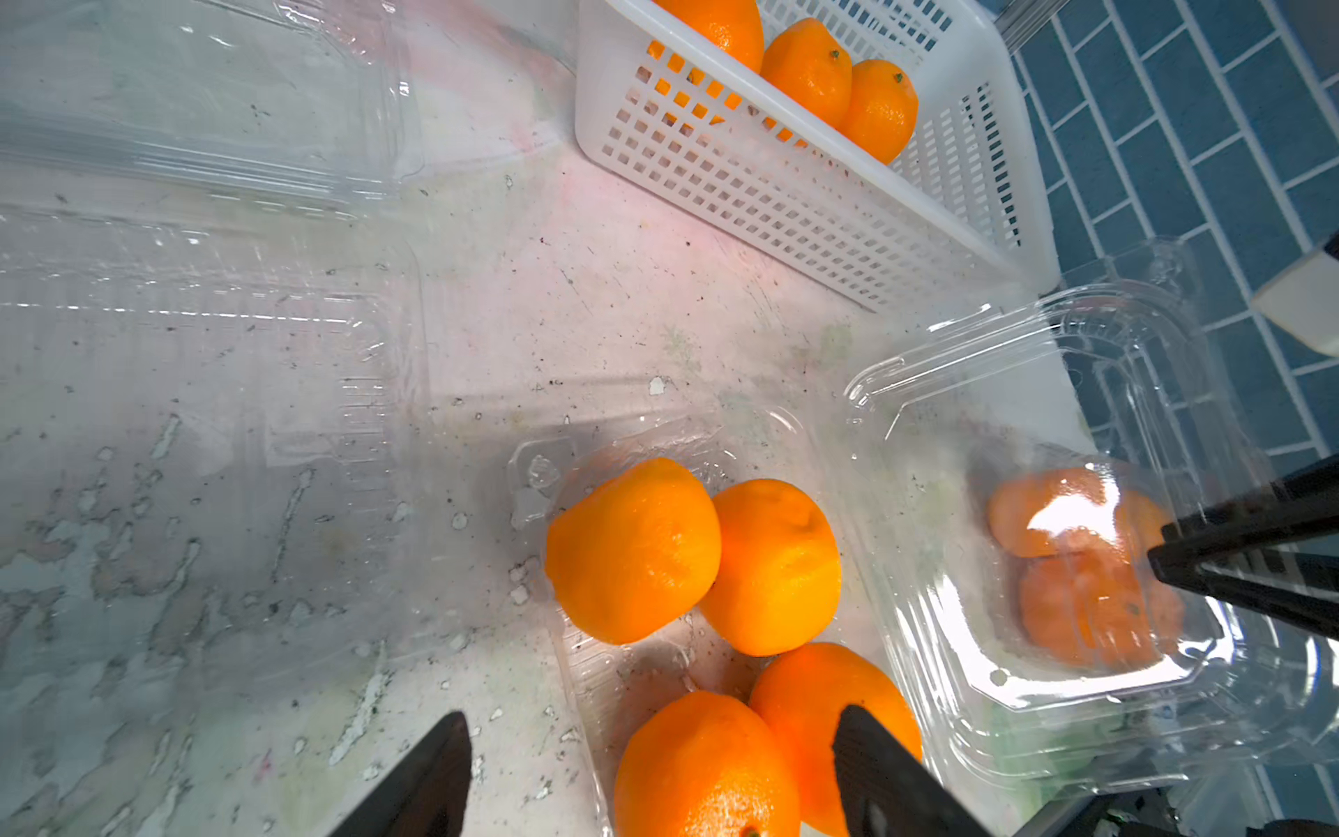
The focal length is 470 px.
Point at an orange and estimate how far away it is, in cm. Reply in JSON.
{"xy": [634, 545], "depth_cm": 17.2}
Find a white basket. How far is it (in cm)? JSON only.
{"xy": [932, 224], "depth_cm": 28.5}
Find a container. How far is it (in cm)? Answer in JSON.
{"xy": [244, 97], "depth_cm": 21.4}
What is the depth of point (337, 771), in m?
0.169
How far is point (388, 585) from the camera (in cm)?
19.1
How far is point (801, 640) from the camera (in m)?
0.208
